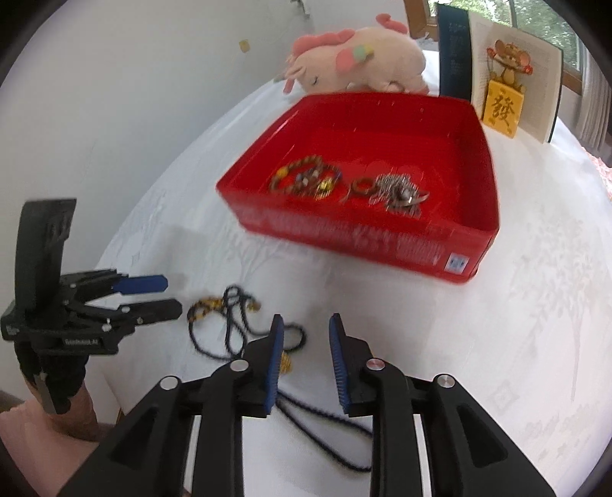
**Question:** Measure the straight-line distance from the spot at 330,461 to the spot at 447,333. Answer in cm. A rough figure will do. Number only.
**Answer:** 13

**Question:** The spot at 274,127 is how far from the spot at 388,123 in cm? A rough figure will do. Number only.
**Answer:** 16

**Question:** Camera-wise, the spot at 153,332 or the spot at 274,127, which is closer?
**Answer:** spot at 153,332

